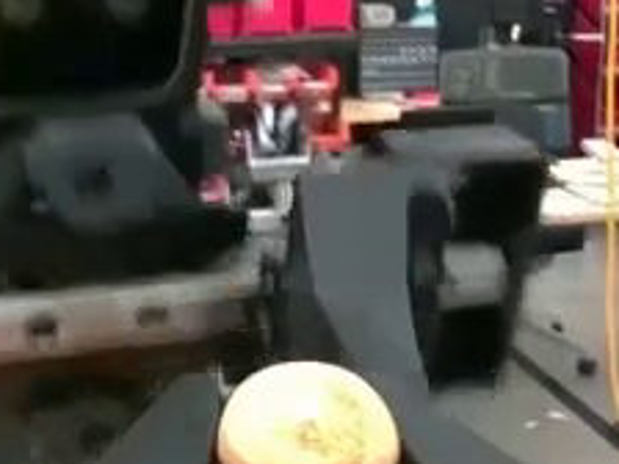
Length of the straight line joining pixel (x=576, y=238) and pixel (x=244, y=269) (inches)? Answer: 120.1
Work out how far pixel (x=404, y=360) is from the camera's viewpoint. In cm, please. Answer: 13.4
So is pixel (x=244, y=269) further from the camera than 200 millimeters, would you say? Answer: no
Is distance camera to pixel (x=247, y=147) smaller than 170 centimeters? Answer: no
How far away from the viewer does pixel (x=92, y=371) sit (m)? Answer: 0.161
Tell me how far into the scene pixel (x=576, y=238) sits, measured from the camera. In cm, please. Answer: 308.9
